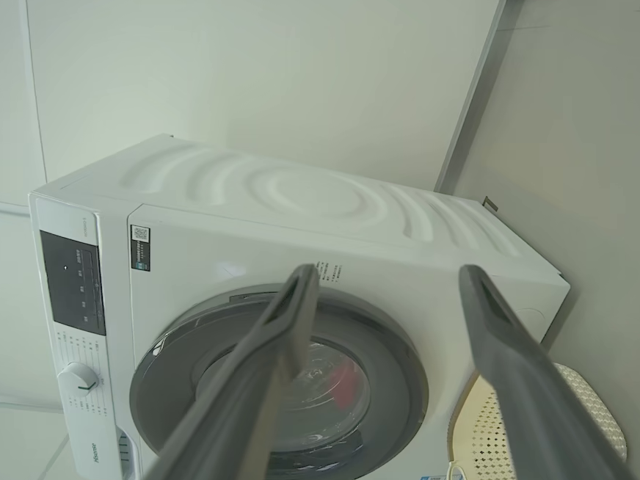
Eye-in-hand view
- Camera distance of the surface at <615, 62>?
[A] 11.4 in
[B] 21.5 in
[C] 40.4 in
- B
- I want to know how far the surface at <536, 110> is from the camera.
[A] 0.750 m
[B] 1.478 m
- A
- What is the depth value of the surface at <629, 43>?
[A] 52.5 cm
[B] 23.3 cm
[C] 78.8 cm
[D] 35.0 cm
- A
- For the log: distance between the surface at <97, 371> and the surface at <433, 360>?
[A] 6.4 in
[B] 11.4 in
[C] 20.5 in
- C
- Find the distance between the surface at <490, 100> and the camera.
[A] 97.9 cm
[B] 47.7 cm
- A
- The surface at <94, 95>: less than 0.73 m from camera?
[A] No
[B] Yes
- A
